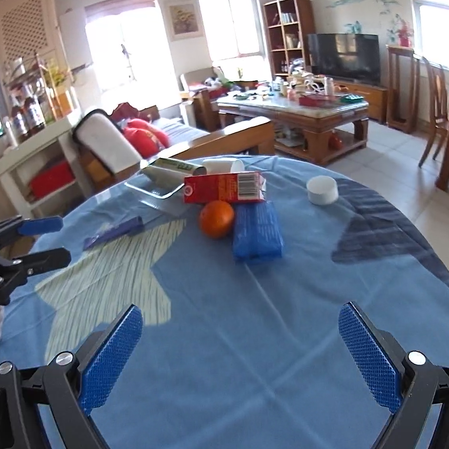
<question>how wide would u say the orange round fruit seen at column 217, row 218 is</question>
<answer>I'd say 1.5 in.</answer>
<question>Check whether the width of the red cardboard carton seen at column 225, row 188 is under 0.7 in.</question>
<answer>no</answer>
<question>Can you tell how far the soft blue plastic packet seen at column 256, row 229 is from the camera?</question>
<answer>Its depth is about 9.0 in.</answer>
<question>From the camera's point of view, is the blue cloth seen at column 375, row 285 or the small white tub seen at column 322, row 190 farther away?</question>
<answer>Looks like the small white tub.</answer>
